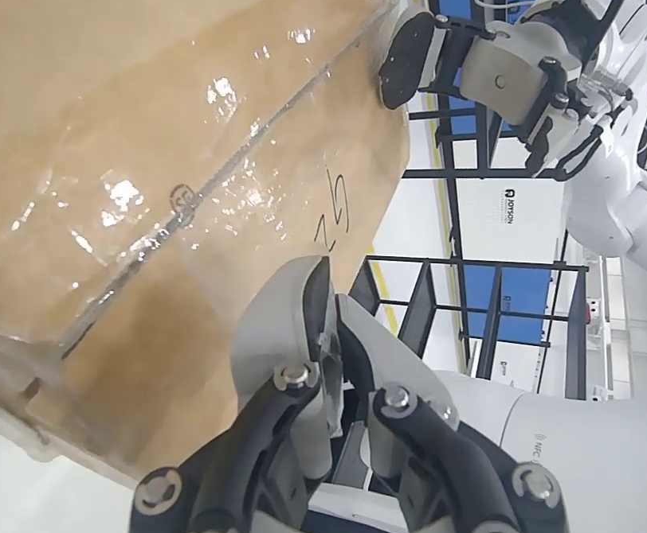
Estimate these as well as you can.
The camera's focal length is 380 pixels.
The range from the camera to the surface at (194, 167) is 4.6 inches.
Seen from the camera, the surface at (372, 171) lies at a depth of 10.0 inches.
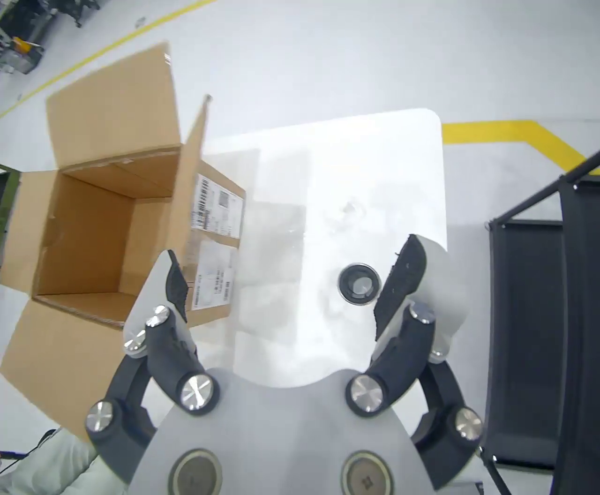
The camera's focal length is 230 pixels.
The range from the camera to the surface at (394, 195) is 13.4 inches.
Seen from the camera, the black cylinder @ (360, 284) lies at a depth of 10.8 inches.
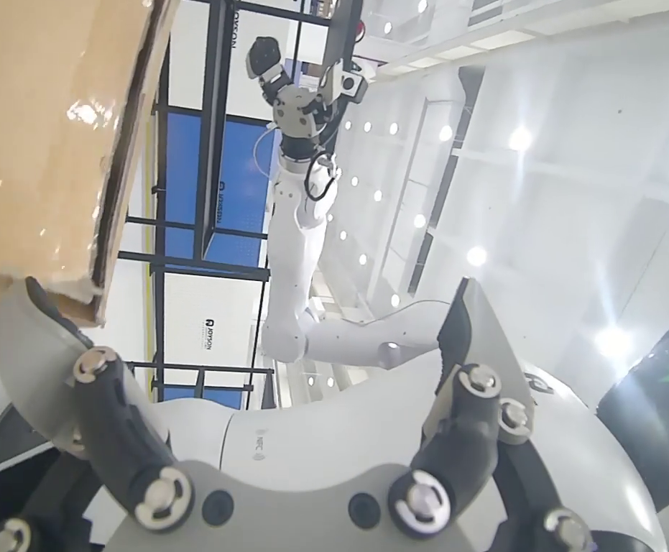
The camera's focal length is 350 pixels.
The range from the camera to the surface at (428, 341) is 23.6 inches.
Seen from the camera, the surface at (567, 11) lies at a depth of 152.3 inches.
